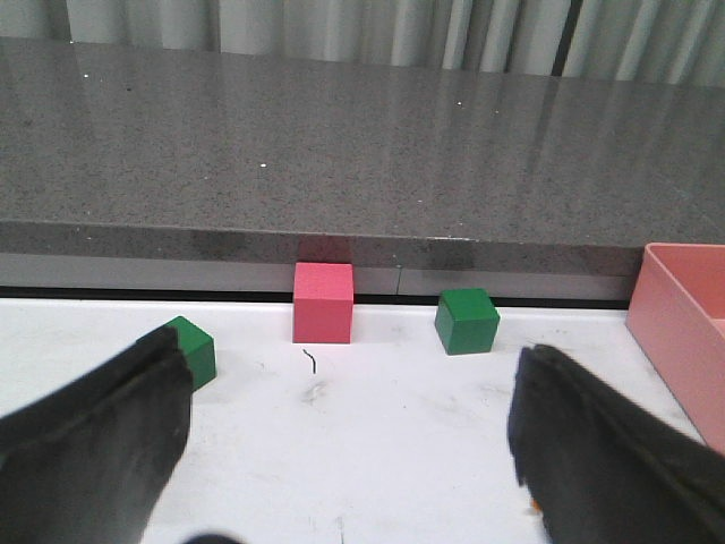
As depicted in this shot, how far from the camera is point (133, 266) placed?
598 mm

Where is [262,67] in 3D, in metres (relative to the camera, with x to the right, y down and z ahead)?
(-0.187, -0.332, 1.032)

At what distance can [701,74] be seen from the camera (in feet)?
3.958

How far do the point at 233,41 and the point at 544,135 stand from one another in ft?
2.065

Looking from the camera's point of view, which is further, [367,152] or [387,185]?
[367,152]

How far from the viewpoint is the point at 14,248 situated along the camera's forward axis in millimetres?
574

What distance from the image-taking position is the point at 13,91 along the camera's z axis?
83.5cm

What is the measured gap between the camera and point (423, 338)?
0.598 m

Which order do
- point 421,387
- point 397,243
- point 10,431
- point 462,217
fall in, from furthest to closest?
point 462,217
point 397,243
point 421,387
point 10,431

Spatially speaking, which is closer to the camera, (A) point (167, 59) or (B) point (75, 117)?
(B) point (75, 117)

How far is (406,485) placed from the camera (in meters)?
0.453

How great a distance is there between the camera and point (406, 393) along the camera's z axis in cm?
53.3

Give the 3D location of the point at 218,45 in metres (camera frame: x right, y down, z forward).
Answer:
(-0.295, -0.407, 1.134)

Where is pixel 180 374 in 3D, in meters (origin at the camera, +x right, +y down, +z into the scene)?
(-0.034, 0.024, 0.104)

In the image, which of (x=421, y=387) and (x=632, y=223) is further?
(x=632, y=223)

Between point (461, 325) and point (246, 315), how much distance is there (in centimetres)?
23.1

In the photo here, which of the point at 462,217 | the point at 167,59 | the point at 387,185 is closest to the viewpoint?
the point at 462,217

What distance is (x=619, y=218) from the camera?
2.165ft

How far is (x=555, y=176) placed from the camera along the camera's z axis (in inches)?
29.19

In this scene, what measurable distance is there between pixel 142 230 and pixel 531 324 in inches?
17.03

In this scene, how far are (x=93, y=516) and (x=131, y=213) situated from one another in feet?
1.791

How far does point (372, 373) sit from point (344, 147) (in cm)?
33.7
